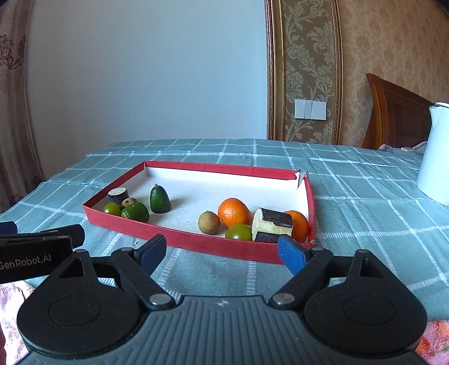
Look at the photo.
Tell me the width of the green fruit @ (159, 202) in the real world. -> I'd estimate 0.03 meters.
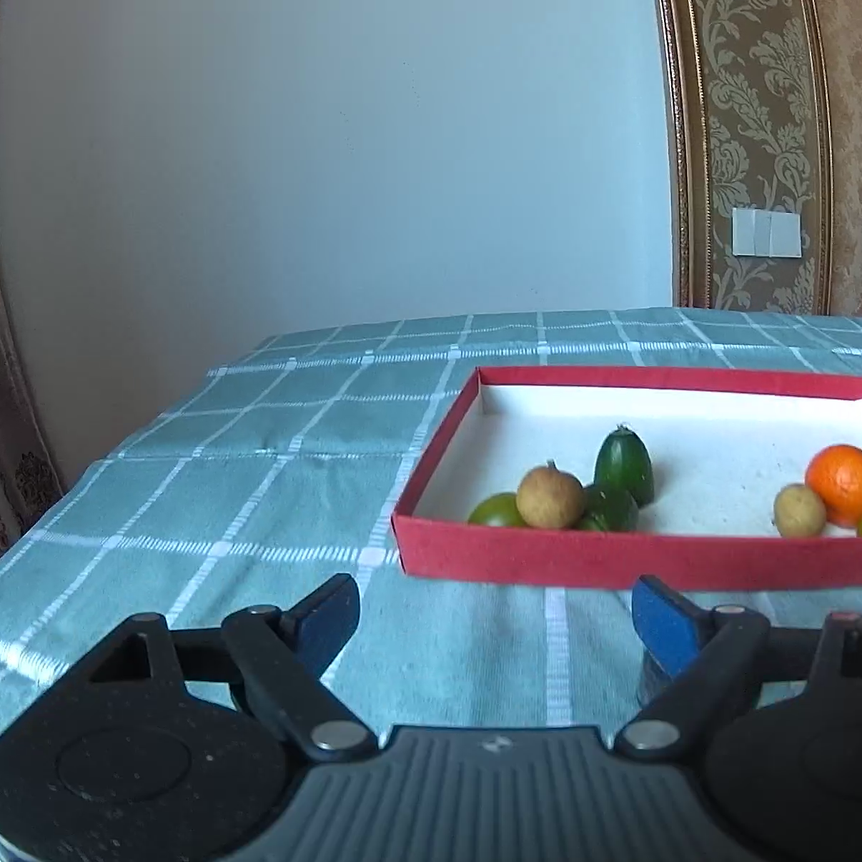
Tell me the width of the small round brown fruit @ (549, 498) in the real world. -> I'd estimate 0.03 meters.
